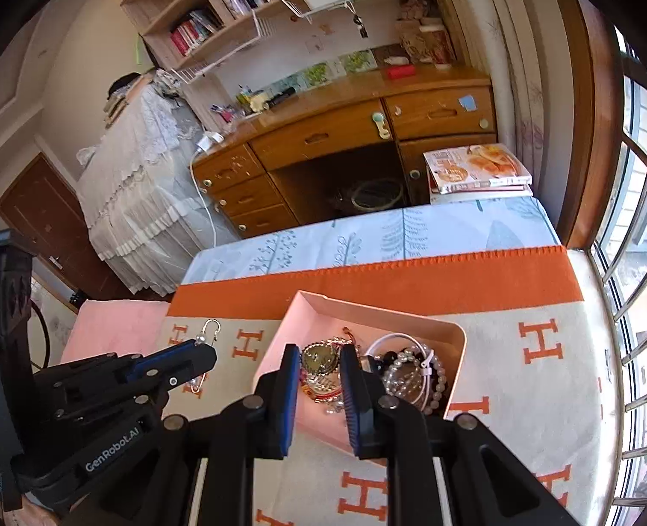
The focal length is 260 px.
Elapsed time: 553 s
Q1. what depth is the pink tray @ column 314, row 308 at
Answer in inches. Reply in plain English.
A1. That's 11.8 in.

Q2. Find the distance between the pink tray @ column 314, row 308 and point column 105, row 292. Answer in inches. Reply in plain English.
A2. Roughly 123.7 in.

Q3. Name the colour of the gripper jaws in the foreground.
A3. The gripper jaws are black.

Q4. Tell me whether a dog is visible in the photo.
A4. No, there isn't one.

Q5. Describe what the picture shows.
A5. A black robotic gripper reaches towards a pink tray of jewellery on a cloth-covered table, with a wooden desk with drawers and a window beyond it.

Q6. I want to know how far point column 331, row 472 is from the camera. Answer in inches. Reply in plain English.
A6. Its depth is about 7.3 in.

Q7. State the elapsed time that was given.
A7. The elapsed time given is 553 s.

